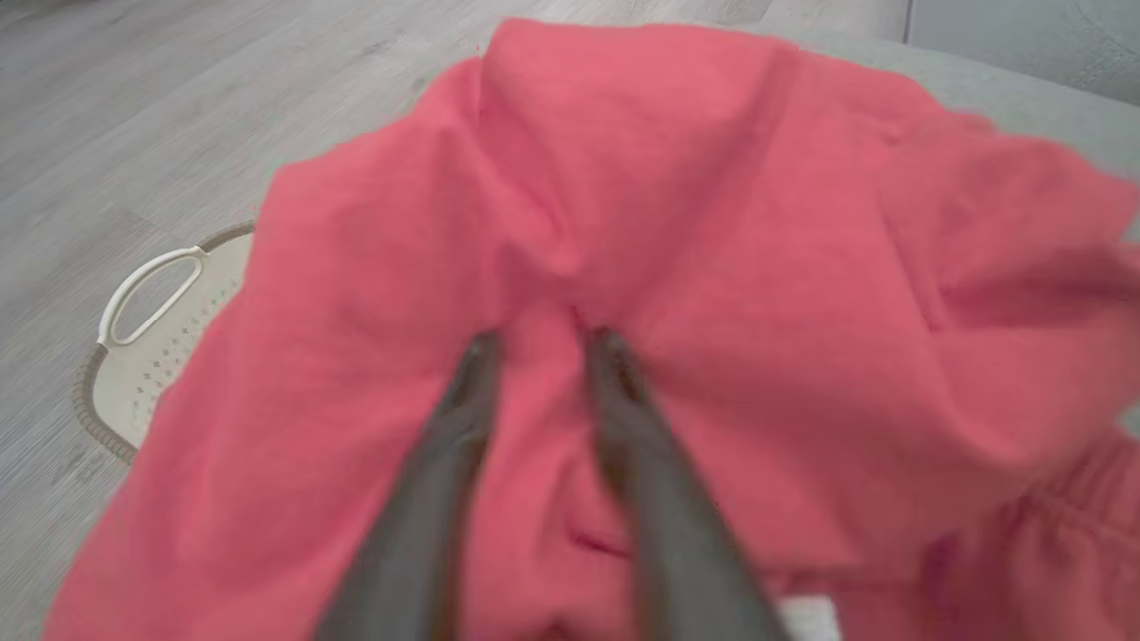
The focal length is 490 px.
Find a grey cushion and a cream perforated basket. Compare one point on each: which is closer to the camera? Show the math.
Grey cushion: pixel (1052, 107), depth: about 20.2 cm
Cream perforated basket: pixel (145, 341), depth: about 43.5 cm
Compare the depths: 20.2 < 43.5
Answer: grey cushion
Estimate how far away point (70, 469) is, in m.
0.492
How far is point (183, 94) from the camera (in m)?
0.907
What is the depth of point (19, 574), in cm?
43.2
